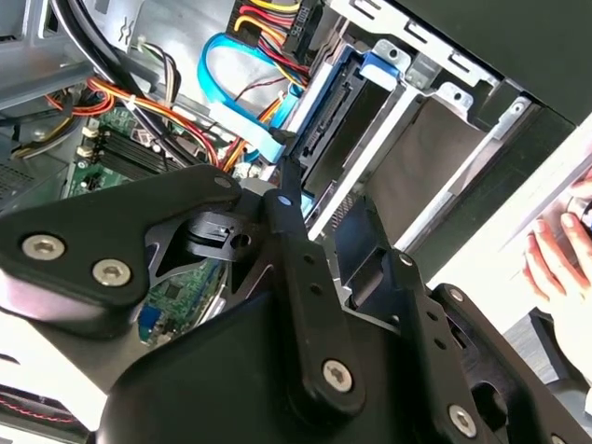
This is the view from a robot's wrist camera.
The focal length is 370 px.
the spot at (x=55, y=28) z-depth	8.5 inches
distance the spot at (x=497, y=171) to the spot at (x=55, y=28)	10.1 inches
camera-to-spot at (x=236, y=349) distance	2.7 inches
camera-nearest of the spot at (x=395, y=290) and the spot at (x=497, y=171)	the spot at (x=395, y=290)
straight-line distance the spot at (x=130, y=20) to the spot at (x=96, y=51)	1.9 inches
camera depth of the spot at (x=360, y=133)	7.1 inches
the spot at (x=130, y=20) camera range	9.5 inches
